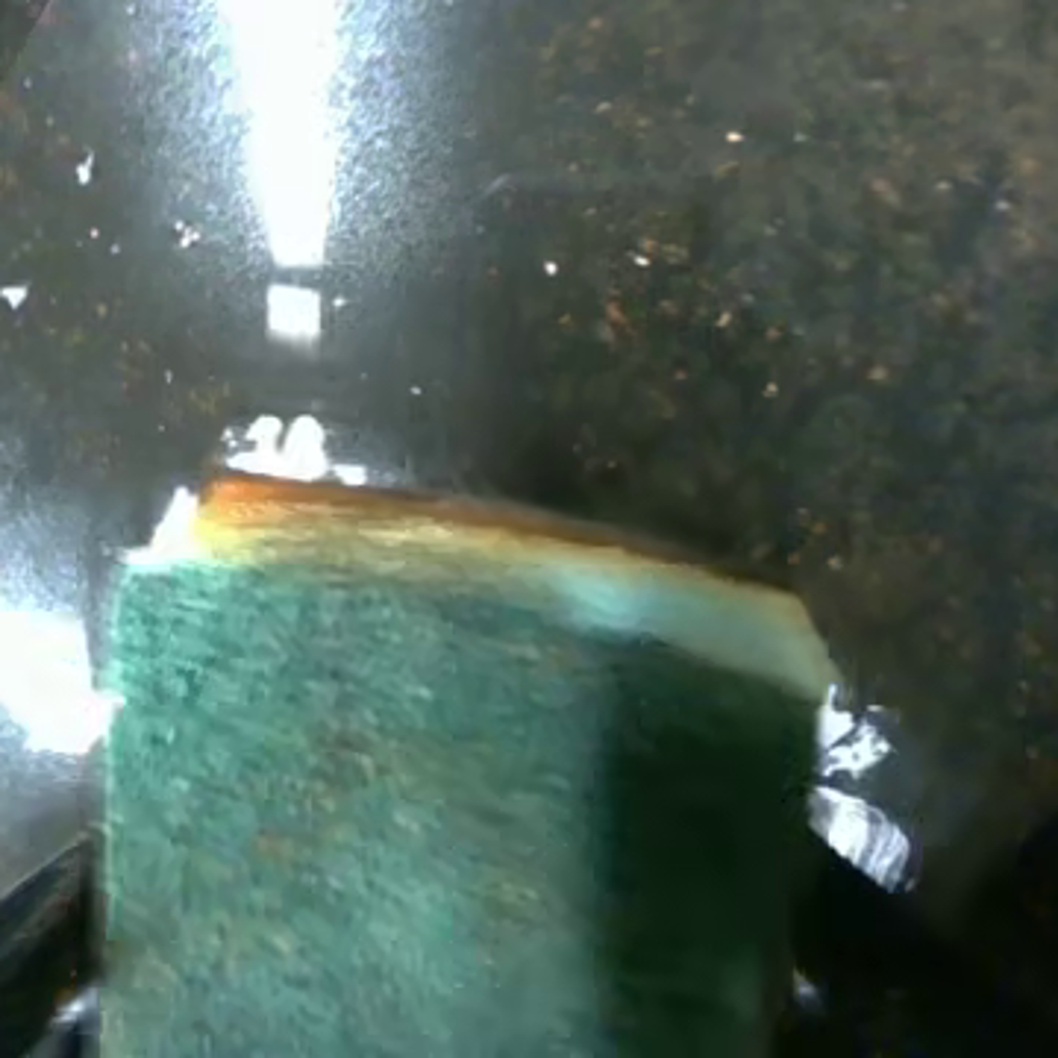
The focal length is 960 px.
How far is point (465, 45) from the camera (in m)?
0.088
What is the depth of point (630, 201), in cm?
9.0
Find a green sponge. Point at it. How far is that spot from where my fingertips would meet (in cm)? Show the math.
Where the fingertips would meet: pixel (444, 869), depth ≈ 9.5 cm
Green sponge: pixel (454, 794), depth ≈ 7.3 cm
Forward = object depth - fingertip depth = 7.3 - 9.5 = -2.2 cm
Right of the fingertips ≈ 0.1 cm
Down from the fingertips ≈ -1.4 cm
Distance = √(forward² + right² + down²) = √((-2.2)² + 0.1² + (-1.4)²) = 2.6 cm
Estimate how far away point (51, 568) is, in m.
0.103
